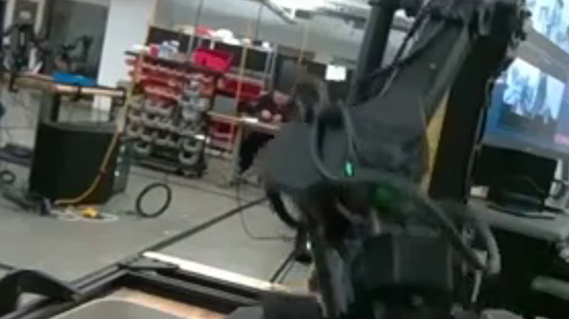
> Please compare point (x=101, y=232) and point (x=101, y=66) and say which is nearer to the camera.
point (x=101, y=232)
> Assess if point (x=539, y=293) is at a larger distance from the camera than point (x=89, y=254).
no
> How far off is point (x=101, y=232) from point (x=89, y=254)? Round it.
about 0.4 meters
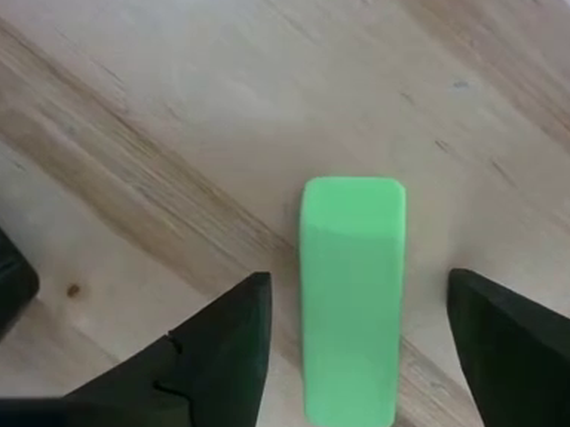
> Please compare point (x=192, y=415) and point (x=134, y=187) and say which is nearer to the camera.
point (x=192, y=415)
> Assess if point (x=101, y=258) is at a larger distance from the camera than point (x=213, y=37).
yes
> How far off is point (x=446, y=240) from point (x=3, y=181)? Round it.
about 0.1 meters
